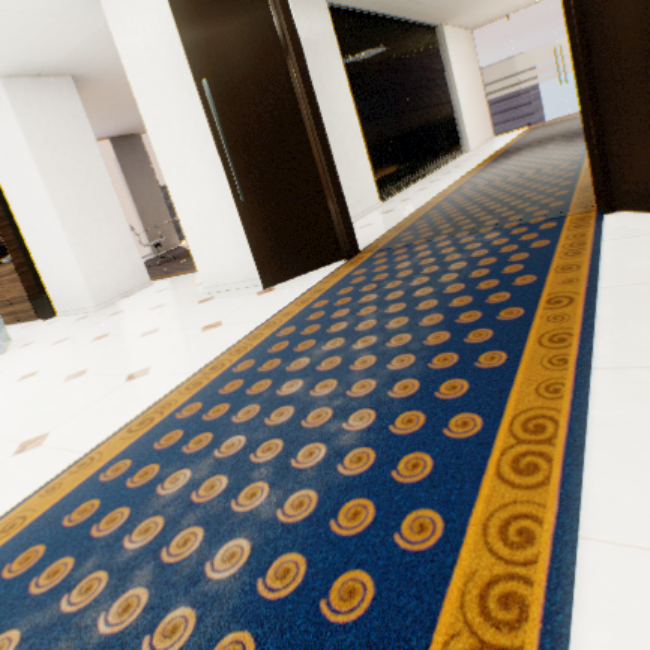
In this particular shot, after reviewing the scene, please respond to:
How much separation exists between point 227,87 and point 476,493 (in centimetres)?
360

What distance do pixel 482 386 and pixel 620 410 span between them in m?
0.41

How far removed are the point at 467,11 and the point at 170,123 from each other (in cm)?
945

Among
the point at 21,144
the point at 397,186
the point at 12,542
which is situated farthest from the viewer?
the point at 397,186

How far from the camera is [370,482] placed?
145cm

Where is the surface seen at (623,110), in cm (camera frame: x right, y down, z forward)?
(175, -129, 299)

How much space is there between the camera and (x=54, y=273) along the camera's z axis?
6101 mm

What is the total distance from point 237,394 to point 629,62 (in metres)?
2.84

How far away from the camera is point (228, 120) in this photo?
3803 mm

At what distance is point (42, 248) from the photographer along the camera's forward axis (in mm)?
5996

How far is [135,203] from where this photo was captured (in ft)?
36.8

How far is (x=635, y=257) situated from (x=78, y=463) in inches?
110

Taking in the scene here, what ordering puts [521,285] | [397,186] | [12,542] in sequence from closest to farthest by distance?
[12,542], [521,285], [397,186]

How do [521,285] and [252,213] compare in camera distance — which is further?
[252,213]

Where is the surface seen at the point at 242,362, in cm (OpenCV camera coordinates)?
(-47, 20, 266)

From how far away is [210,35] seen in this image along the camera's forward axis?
361 cm

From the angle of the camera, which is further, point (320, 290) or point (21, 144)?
point (21, 144)

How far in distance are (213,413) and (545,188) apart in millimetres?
4083

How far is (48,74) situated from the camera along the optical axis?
18.0 feet

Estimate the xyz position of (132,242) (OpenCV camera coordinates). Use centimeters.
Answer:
(-275, -119, 650)

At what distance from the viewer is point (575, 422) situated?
1.48 metres

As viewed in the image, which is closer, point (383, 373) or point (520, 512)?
point (520, 512)

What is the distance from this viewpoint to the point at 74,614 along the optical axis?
1250 mm
